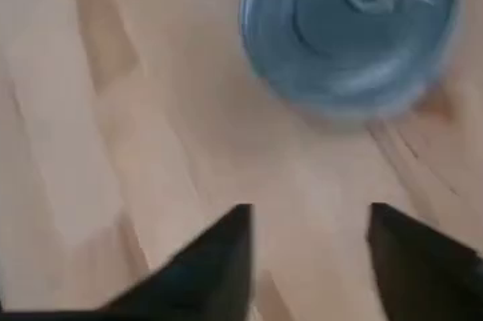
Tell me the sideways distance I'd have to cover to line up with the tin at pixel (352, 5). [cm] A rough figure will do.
2cm to the right
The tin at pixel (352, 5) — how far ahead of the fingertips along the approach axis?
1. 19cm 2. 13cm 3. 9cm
3
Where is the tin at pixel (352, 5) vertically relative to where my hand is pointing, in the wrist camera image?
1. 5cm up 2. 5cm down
1
